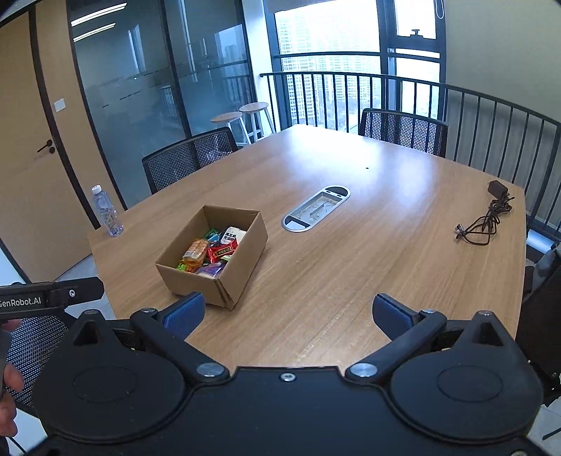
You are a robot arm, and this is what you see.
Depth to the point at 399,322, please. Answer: Estimated at 101 mm.
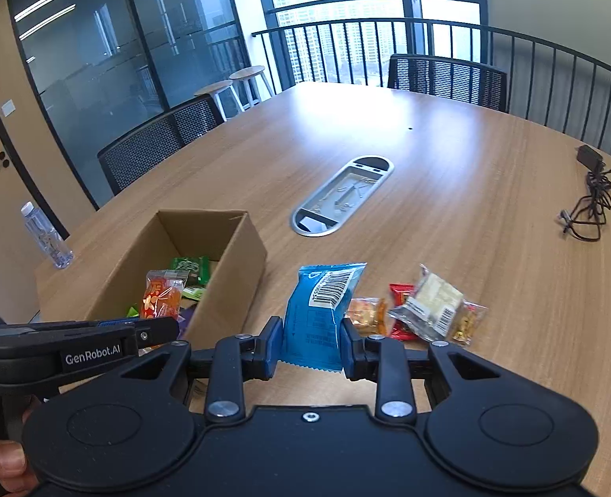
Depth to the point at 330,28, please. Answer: Estimated at 1593 mm.
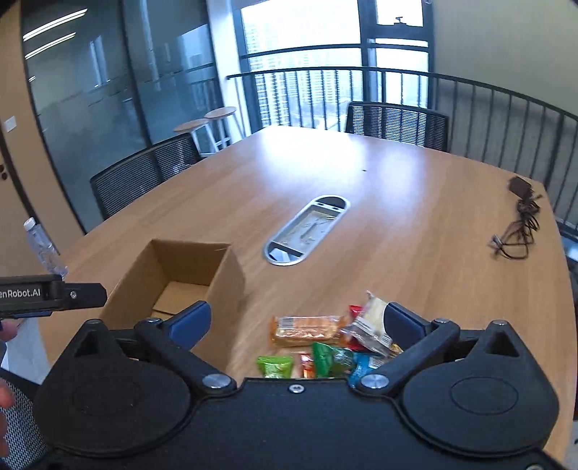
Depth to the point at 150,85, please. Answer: Estimated at 1696 mm.
